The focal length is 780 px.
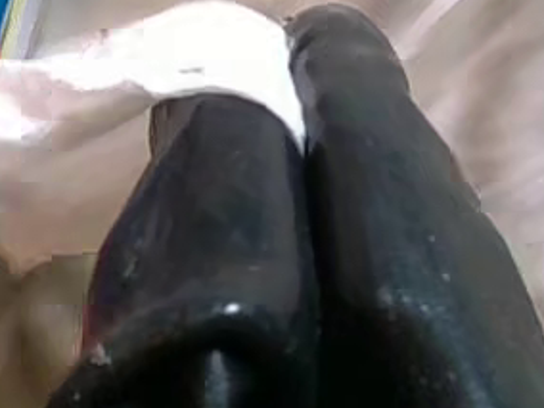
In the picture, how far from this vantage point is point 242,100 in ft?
0.245

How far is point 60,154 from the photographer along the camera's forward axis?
0.115 m

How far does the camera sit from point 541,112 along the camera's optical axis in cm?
14.4

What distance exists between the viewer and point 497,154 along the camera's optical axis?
5.69 inches

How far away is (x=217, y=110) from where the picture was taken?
0.072m

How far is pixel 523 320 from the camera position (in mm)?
70

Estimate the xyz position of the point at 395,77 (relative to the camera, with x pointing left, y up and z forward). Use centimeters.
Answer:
(-1.7, 1.7, 10.5)

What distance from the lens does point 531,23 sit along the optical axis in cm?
14.4

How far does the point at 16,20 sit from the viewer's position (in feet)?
0.435

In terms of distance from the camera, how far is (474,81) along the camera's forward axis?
144 mm
